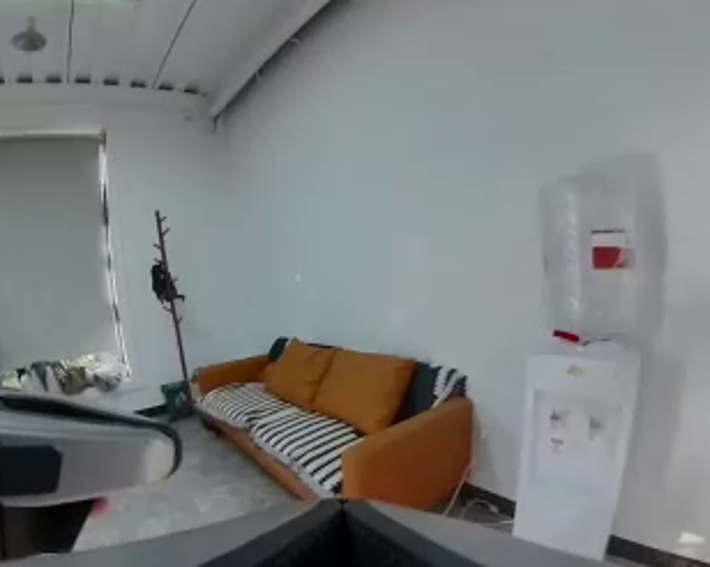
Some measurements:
> If I'm looking through this camera, how far away is the spot at (429, 86)? Round it.
1.5 metres
> How far apart, point to point, are the spot at (429, 86) and the spot at (363, 441)? Round it.
1.5 metres
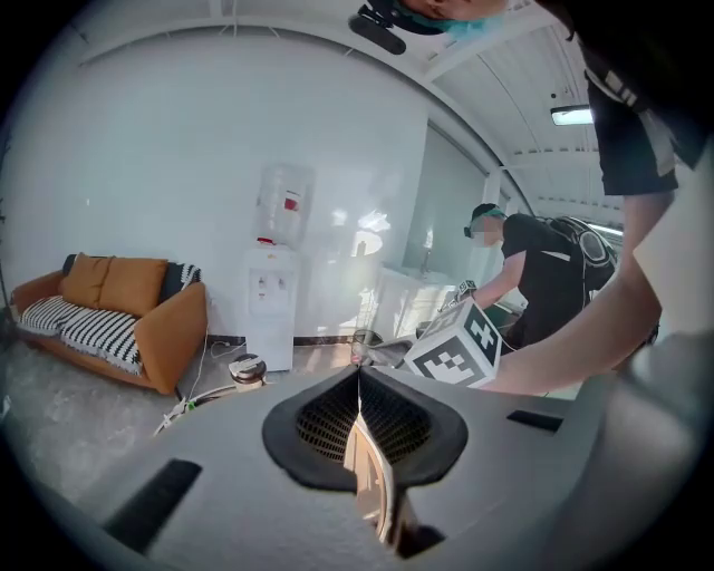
> If I'm looking through this camera, how far away is the spot at (330, 244)? Round it.
1.3 metres
> How far apart, point to point, are the spot at (330, 244) and the spot at (398, 282)? Round it.
0.6 metres
